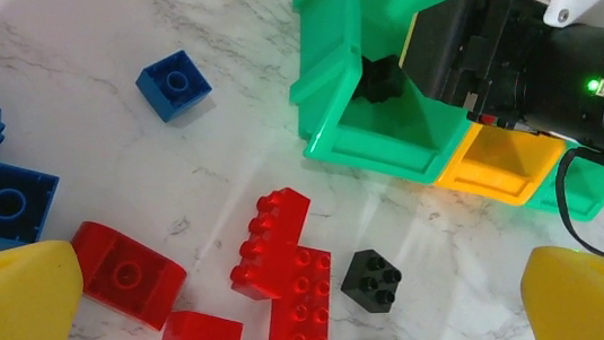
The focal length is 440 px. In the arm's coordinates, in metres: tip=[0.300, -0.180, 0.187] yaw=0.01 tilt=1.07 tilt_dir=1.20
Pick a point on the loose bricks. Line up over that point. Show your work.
Loose bricks: pixel (130, 272)
Where the gripper would land: (123, 302)
Gap right in the image ≈ 0.001 m
Gap up in the image ≈ 0.014 m
Image right, in the arm's axes = (cos(yaw), sin(yaw)) = (cos(0.01), sin(0.01)) = (1.000, 0.010)
Image up, in the arm's axes = (-sin(yaw), cos(yaw)) = (-0.010, 1.000)
Move = gap right × image right + gap up × image up = 0.001 × (1.000, 0.010) + 0.014 × (-0.010, 1.000) = (0.001, 0.014) m
Target = tip + move = (0.300, -0.180) + (0.001, 0.014) = (0.301, -0.166) m
Length of the move = √(0.001² + 0.014²) = 0.014 m
Lined up already (within 0.02 m)? 0.014 < 0.02, so yes
